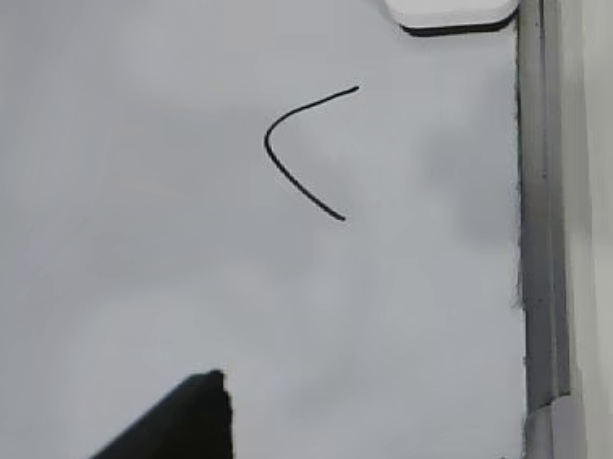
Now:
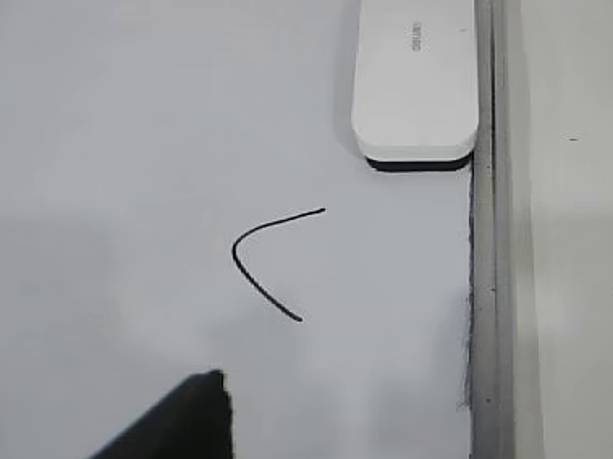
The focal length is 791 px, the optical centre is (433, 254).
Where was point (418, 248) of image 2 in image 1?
[461, 129]
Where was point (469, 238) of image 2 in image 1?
[516, 115]
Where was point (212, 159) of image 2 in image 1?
[231, 32]
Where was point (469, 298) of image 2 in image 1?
[518, 186]
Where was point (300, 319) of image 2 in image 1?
[342, 218]
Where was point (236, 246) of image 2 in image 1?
[269, 136]
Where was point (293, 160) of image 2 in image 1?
[319, 29]
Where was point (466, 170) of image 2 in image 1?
[511, 29]
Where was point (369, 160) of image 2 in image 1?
[403, 27]
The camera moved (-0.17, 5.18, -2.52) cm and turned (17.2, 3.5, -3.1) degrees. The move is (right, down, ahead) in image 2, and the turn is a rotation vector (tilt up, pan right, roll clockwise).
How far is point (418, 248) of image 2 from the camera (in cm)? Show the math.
Match in image 1: (461, 129)
Lens distortion: small
With the camera's turn undone = (461, 129) rotated by (-17.2, -3.5, 3.1) degrees = (413, 369)
Disparity in y = 369 - 248 = 121 px
Pixels from centre = 369 - 254 = 115 px
Depth = (focal length × move down - pixels from centre × move ahead) / disparity = (791 × 5.18 - 115 × (-2.52)) / 121 = (4097.38 - (-289.8)) / 121 = 4387.18 / 121 = 36.3 cm
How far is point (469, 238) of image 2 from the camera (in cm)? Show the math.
Match in image 1: (516, 115)
Lens distortion: small
With the camera's turn undone = (516, 115) rotated by (-17.2, -3.5, 3.1) degrees = (468, 358)
Disparity in y = 358 - 238 = 120 px
Pixels from centre = 358 - 254 = 104 px
Depth = (focal length × move down - pixels from centre × move ahead) / disparity = (791 × 5.18 - 104 × (-2.52)) / 120 = (4097.38 - (-262.08)) / 120 = 4359.46 / 120 = 36.3 cm
